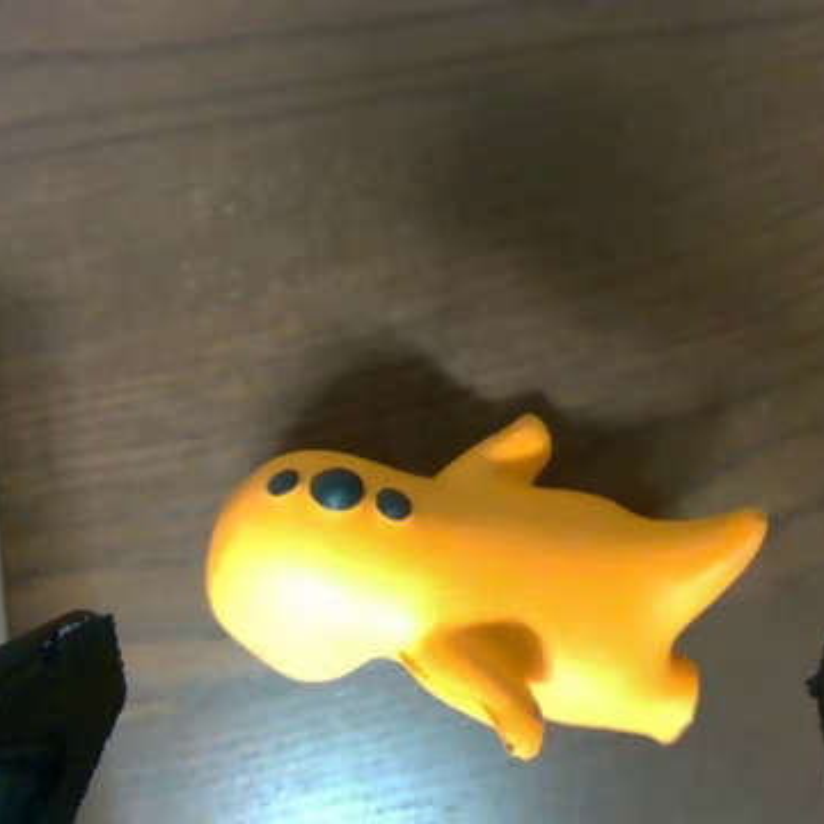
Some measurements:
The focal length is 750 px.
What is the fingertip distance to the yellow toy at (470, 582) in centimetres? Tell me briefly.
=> Around 9.2 cm to the yellow toy at (470, 582).
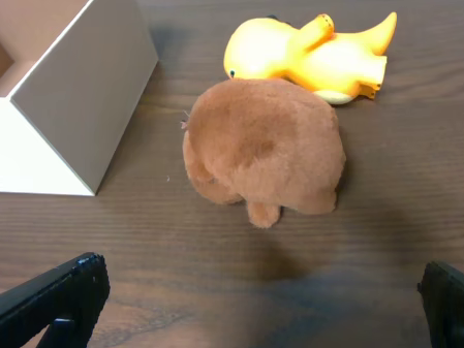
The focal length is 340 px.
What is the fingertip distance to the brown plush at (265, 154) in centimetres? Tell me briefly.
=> Around 10.2 cm to the brown plush at (265, 154).
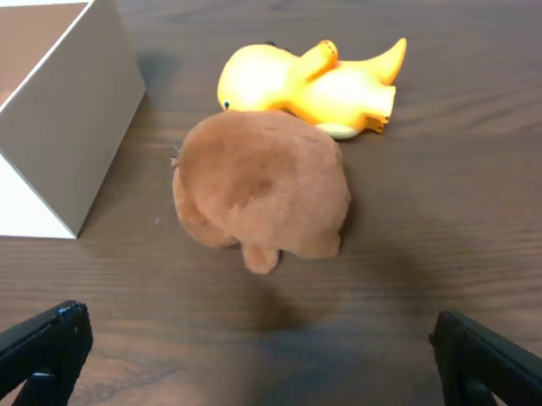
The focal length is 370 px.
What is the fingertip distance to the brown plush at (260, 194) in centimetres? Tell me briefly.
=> Around 10.2 cm to the brown plush at (260, 194).
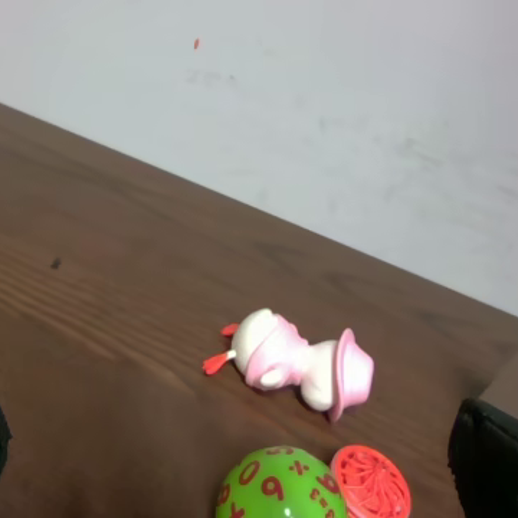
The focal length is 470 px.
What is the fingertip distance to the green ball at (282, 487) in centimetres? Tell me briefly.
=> Around 14.3 cm to the green ball at (282, 487).
